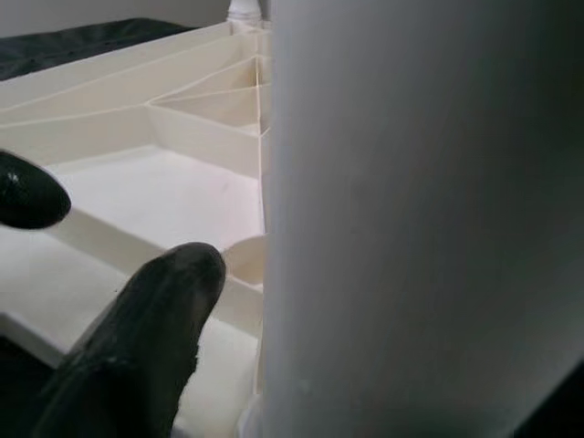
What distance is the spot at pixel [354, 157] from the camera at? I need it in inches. about 2.0 in
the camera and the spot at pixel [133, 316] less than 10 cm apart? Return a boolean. true
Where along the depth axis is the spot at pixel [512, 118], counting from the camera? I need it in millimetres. about 46 mm
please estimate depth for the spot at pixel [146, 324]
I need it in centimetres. about 6.2 cm
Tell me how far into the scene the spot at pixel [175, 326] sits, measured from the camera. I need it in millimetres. about 67 mm
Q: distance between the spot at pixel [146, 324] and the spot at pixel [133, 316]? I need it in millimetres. about 3 mm
